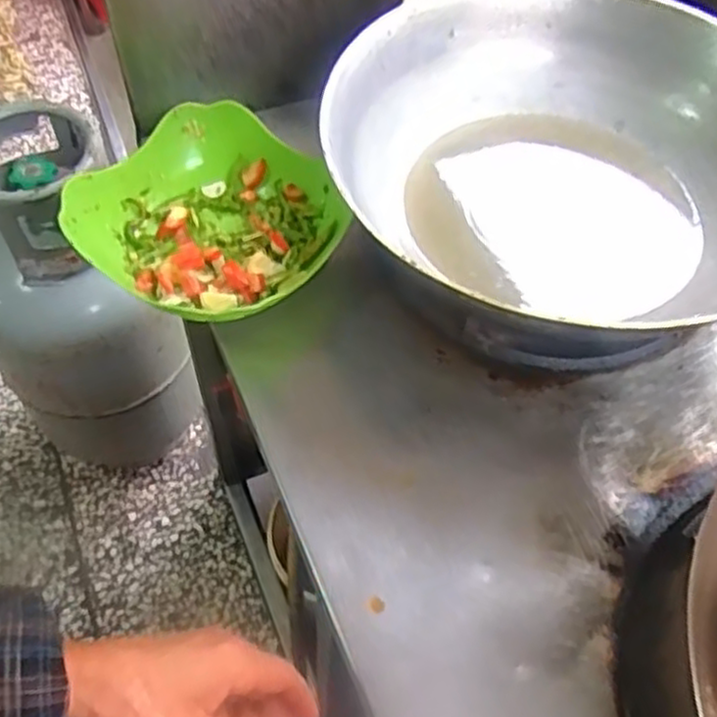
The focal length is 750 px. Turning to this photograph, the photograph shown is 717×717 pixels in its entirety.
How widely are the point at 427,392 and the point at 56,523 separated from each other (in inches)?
35.05

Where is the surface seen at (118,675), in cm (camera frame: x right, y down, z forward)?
(-11.4, 15.0, 35.4)

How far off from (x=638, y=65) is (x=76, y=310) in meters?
0.702

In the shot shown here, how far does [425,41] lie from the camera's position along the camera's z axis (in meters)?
0.674

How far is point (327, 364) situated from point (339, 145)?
0.175 m

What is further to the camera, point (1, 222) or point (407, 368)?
point (1, 222)

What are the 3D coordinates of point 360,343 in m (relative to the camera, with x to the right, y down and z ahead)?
(0.002, -0.012, 0.607)

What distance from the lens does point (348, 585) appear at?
511mm

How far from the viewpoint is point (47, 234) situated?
3.006 feet

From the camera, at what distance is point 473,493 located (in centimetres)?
54.9

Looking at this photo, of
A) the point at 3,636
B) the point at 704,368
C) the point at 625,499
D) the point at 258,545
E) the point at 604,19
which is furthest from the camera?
the point at 258,545

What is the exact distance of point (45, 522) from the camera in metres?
1.236

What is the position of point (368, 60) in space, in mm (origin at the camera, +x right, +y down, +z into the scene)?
(9, -256, 641)

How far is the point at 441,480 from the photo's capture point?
554 mm

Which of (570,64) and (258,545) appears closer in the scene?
(570,64)

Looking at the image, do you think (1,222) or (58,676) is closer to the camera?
(58,676)

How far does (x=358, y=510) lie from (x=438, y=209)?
0.265 m

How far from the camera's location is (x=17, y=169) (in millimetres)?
847

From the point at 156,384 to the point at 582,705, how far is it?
0.760 m

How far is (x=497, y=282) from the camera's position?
605 millimetres

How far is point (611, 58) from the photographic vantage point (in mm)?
687

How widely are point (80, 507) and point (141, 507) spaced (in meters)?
0.099

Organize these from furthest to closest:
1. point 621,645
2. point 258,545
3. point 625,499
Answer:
point 258,545, point 625,499, point 621,645
